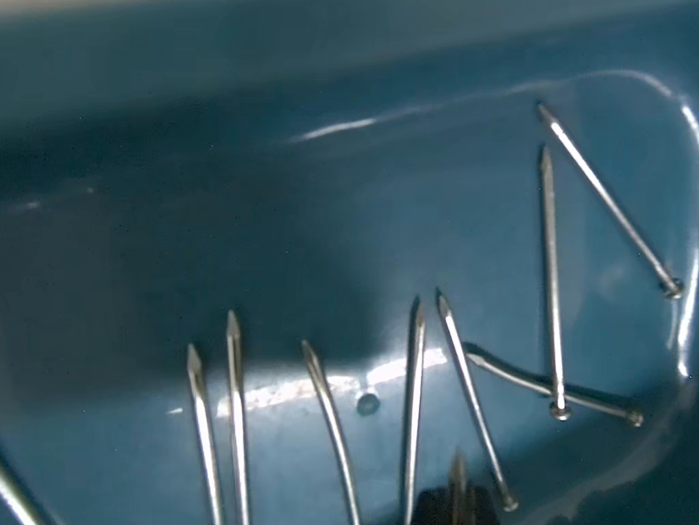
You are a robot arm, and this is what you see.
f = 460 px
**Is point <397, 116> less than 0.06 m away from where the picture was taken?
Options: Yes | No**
No

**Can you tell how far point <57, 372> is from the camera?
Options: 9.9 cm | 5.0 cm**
9.9 cm

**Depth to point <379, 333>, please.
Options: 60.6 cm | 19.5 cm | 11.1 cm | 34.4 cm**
11.1 cm

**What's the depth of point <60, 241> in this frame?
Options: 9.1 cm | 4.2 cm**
9.1 cm

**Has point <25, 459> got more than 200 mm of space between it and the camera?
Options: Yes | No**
No

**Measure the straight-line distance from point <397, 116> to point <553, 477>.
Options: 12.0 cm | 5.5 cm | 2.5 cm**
12.0 cm

